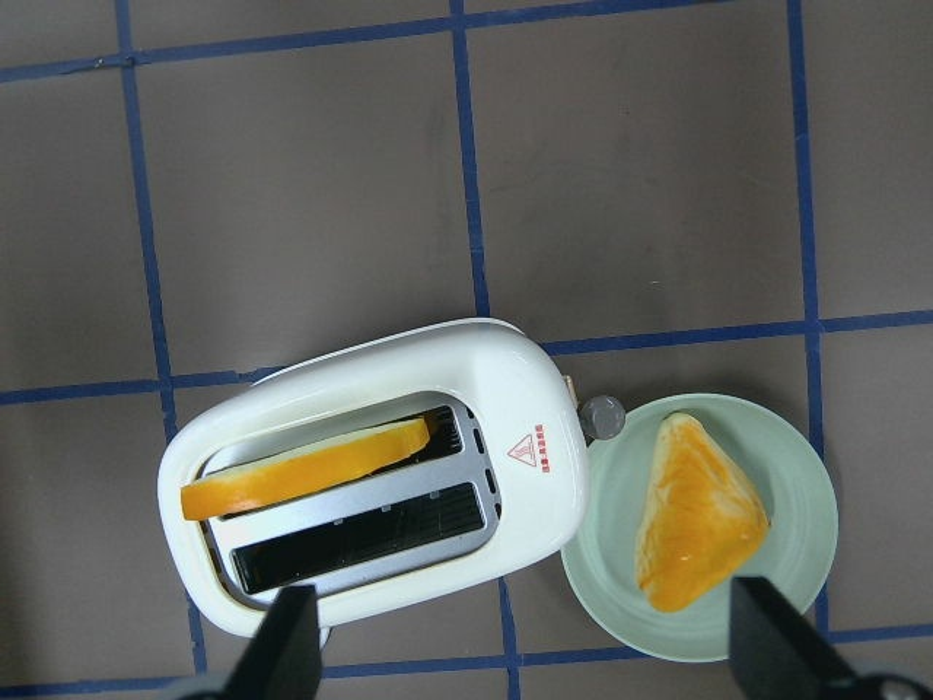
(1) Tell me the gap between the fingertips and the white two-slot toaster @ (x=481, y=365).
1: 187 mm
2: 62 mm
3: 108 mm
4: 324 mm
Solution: 1
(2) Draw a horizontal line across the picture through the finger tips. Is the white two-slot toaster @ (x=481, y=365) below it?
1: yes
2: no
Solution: 2
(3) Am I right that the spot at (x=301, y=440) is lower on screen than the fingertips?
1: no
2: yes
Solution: 1
